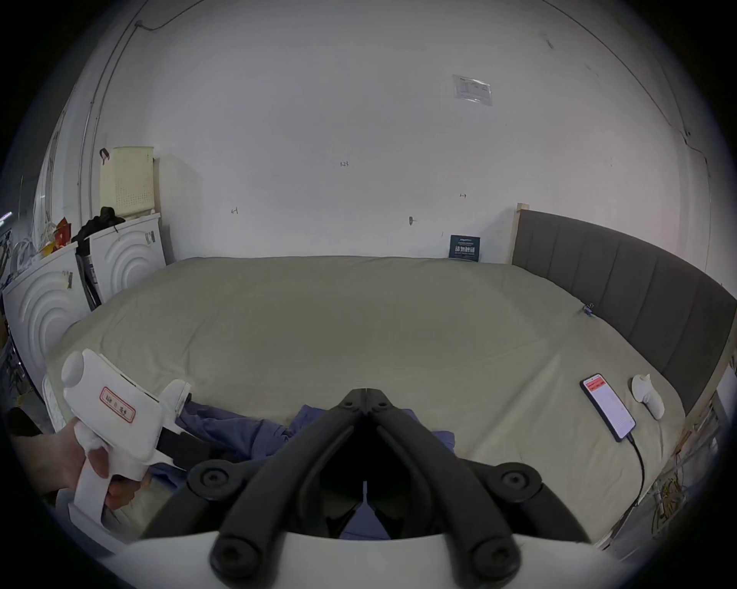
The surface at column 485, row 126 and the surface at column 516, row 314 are 1009 millimeters apart.
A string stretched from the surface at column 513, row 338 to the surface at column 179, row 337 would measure 779 millimeters.
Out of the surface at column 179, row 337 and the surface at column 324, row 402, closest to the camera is the surface at column 324, row 402.
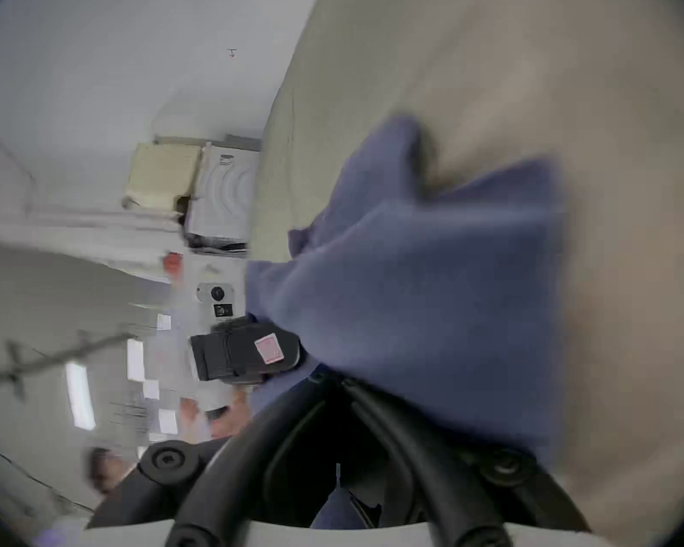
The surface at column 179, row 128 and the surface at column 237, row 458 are 1731 millimeters apart.
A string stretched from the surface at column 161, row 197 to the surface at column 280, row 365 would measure 1419 millimeters.
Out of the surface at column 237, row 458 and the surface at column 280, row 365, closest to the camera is the surface at column 237, row 458.
